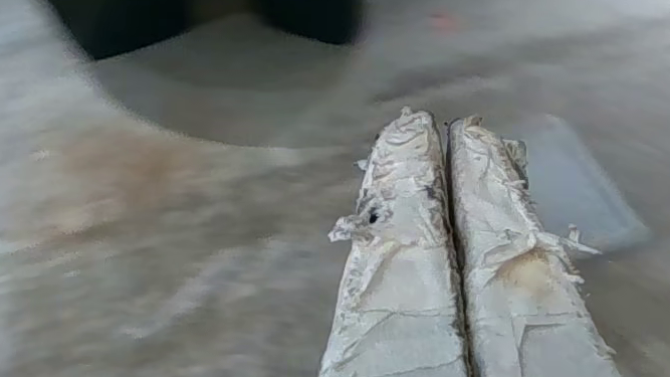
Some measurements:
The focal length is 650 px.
What's the 3D distance the spot at pixel (x=332, y=17) to the spot at pixel (x=114, y=286)? Report lengths in millimeters. Answer in JSON.
Answer: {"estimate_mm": 623}
Is the spot at pixel (x=332, y=17) more than 500 mm from where the picture was taken? Answer in JSON.
Answer: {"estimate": true}
Is it the spot at pixel (x=305, y=40) or the spot at pixel (x=517, y=108) that's closer to the camera? Answer in JSON.
Answer: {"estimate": "spot at pixel (x=517, y=108)"}
At what distance from the camera does the spot at pixel (x=570, y=124) appear? Report lengths in millimeters. Answer in JSON.
Answer: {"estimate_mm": 1037}
